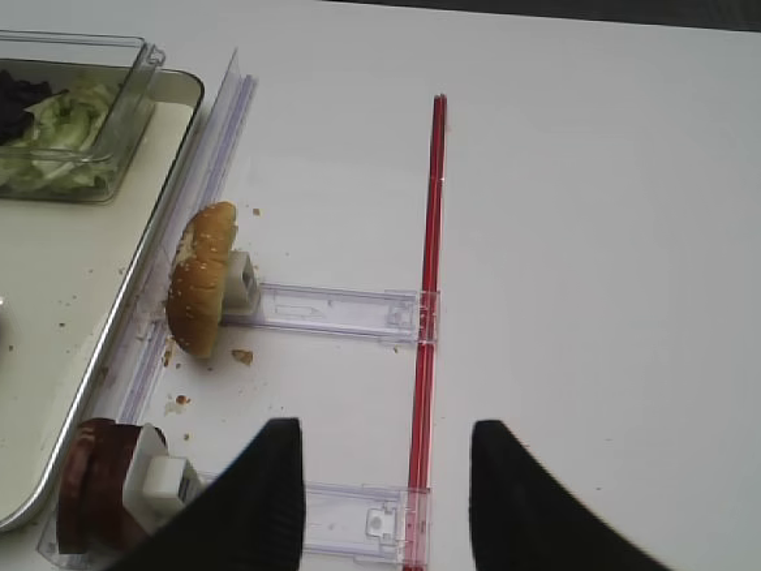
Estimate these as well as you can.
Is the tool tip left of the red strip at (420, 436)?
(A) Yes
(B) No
(A)

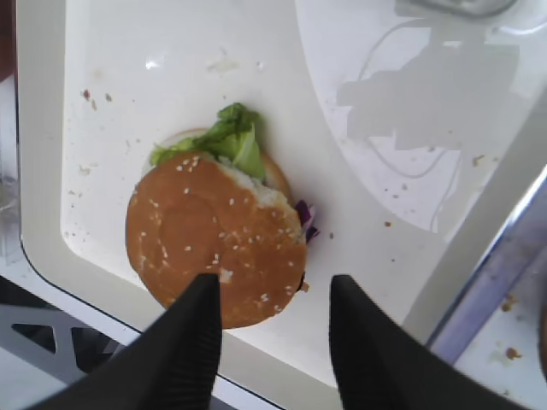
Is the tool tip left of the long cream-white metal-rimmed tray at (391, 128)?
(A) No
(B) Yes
(B)

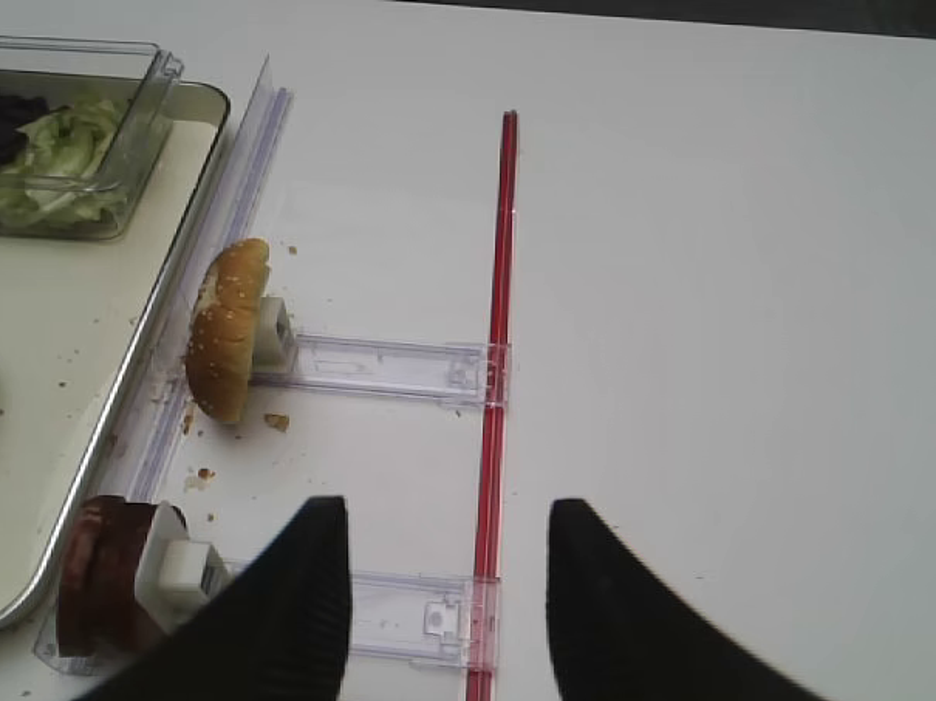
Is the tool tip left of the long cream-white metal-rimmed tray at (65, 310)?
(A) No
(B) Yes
(A)

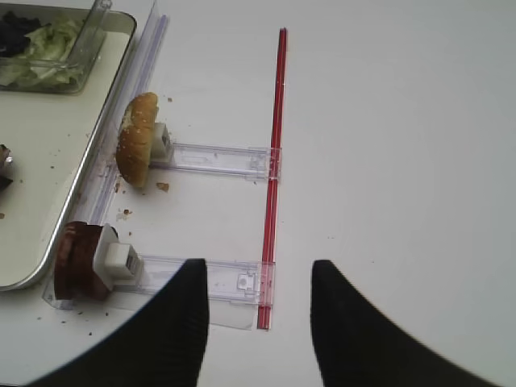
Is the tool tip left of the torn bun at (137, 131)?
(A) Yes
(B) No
(B)

